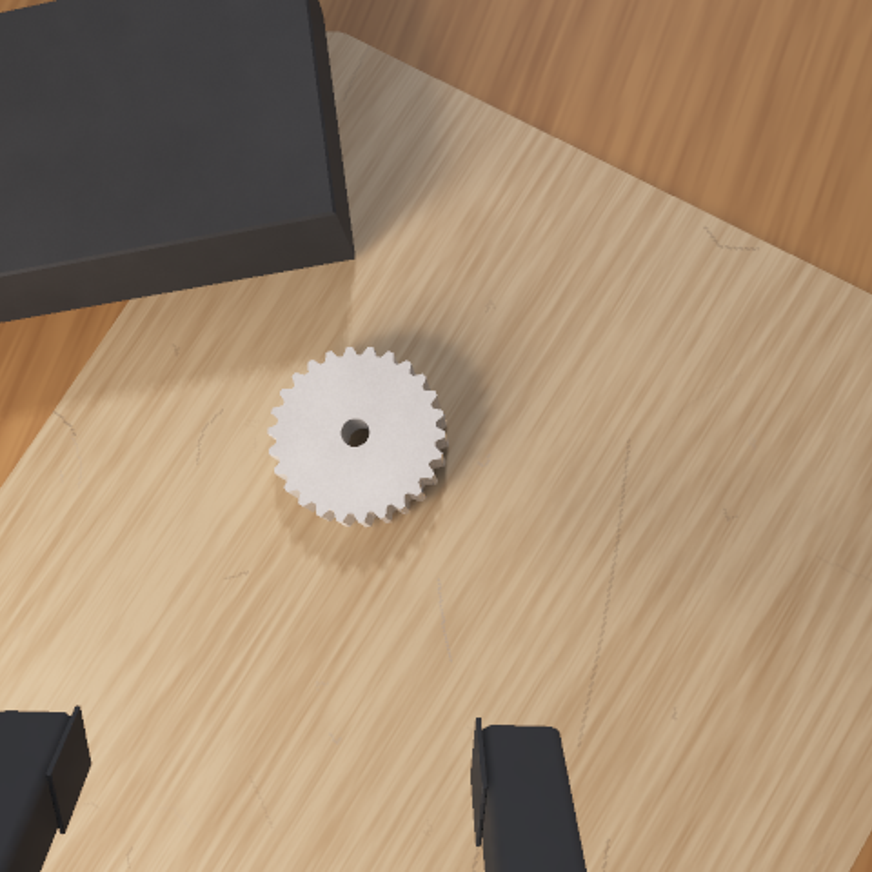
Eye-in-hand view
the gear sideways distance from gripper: 0.7 centimeters to the right
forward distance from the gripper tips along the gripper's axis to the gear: 10.7 centimeters
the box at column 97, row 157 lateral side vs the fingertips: left
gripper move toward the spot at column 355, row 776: 0.9 centimeters to the right, 7.2 centimeters down, 5.4 centimeters forward
